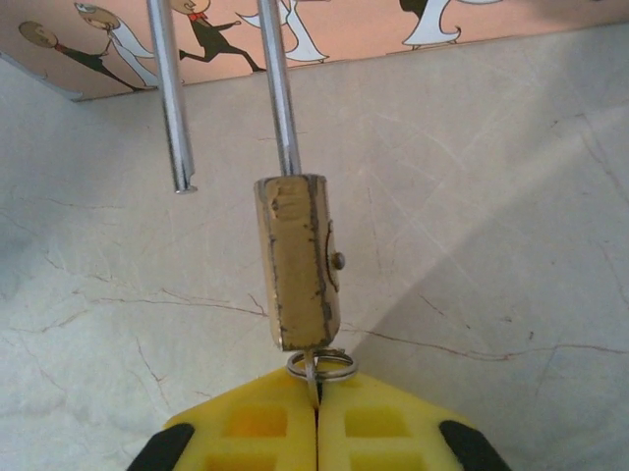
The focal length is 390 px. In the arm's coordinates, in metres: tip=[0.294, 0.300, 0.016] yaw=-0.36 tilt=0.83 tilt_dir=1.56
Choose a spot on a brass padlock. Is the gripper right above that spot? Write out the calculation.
Brass padlock: pixel (300, 260)
Going straight down, the gripper lands at: (322, 381)
Gap right in the image ≈ 0.012 m (as if seen from straight overhead; perspective puts the point's pixel left of the landing spot)
Gap up in the image ≈ 0.020 m
Image right, in the arm's axes = (cos(yaw), sin(yaw)) = (cos(-0.36), sin(-0.36)) = (0.936, -0.352)
Image up, in the arm's axes = (-sin(yaw), cos(yaw)) = (0.352, 0.936)
Move = gap right · image right + gap up · image up = 0.012 · (0.936, -0.352) + 0.020 · (0.352, 0.936) = (0.018, 0.014) m
Target = tip + move = (0.294, 0.300) + (0.018, 0.014) = (0.312, 0.314) m
Length of the move = √(0.018² + 0.014²) = 0.023 m
Lined up (within 0.02 m)? 0.023 ≥ 0.02, so no
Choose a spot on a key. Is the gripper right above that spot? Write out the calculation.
Key: pixel (314, 381)
Going straight down, the gripper lands at: (322, 381)
Gap right in the image ≈ 0.007 m (as if seen from straight overhead; perspective puts the point's pixel left of the landing spot)
Gap up in the image ≈ 0.002 m
Image right, in the arm's axes = (cos(yaw), sin(yaw)) = (cos(-0.36), sin(-0.36)) = (0.936, -0.352)
Image up, in the arm's axes = (-sin(yaw), cos(yaw)) = (0.352, 0.936)
Move = gap right · image right + gap up · image up = 0.007 · (0.936, -0.352) + 0.002 · (0.352, 0.936) = (0.007, -0.001) m
Target = tip + move = (0.294, 0.300) + (0.007, -0.001) = (0.301, 0.299) m
Length of the move = √(0.007² + (-0.001)²) = 0.007 m
Lined up (within 0.02 m)? 0.007 < 0.02, so yes
